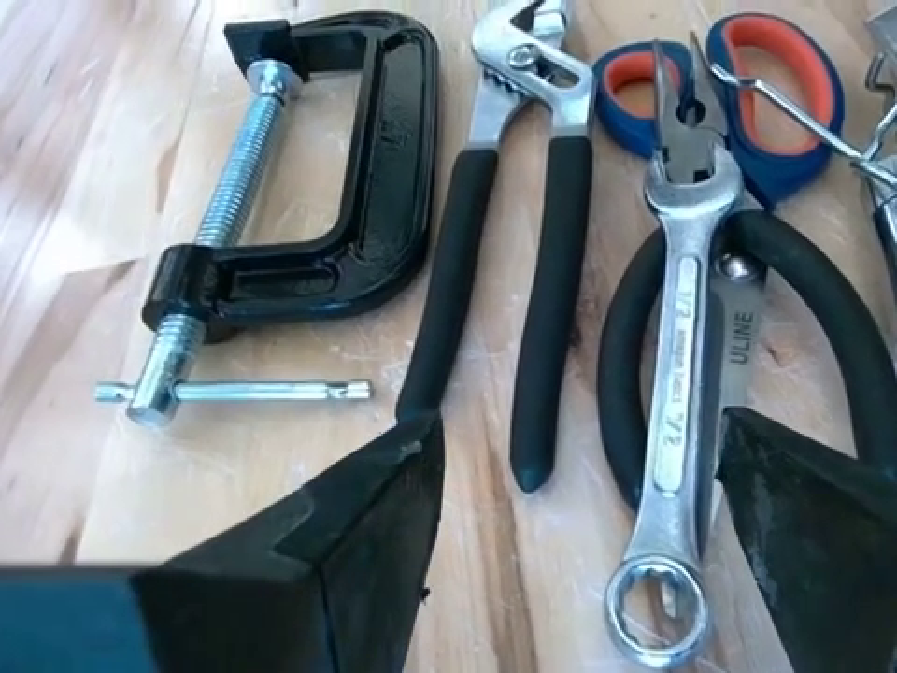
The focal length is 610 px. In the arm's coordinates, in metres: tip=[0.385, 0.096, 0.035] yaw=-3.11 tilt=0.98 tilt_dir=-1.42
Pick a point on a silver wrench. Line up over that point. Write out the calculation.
Silver wrench: pixel (669, 430)
Spot straight below the gripper: (604, 514)
Offset right in the picture: about 0.016 m
Offset up in the picture: about 0.012 m
Picture right, in the arm's axes = (cos(yaw), sin(yaw)) = (cos(-3.11), sin(-3.11)) = (-1.000, -0.032)
Picture up, in the arm's axes = (-sin(yaw), cos(yaw)) = (0.032, -1.000)
Move = offset right * picture right + offset up * picture up = 0.016 * (-1.000, -0.032) + 0.012 * (0.032, -1.000) = (-0.016, -0.013) m
Goal = tip + move = (0.385, 0.096) + (-0.016, -0.013) = (0.369, 0.083) m
Distance to move = sqrt((-0.016)^2 + (-0.013)^2) = 0.021 m
Lined up before moving (within 0.02 m)? 0.021 >= 0.02, so no
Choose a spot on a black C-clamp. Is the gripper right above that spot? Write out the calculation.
Black C-clamp: pixel (393, 165)
Spot straight below the gripper: (604, 514)
Offset right in the picture: about -0.061 m
Offset up in the picture: about 0.116 m
Picture right, in the arm's axes = (cos(yaw), sin(yaw)) = (cos(-3.11), sin(-3.11)) = (-1.000, -0.032)
Picture up, in the arm's axes = (-sin(yaw), cos(yaw)) = (0.032, -1.000)
Move = offset right * picture right + offset up * picture up = -0.061 * (-1.000, -0.032) + 0.116 * (0.032, -1.000) = (0.065, -0.114) m
Goal = tip + move = (0.385, 0.096) + (0.065, -0.114) = (0.450, -0.018) m
Distance to move = sqrt(0.065^2 + (-0.114)^2) = 0.131 m
Lined up (within 0.02 m)? 0.131 >= 0.02, so no
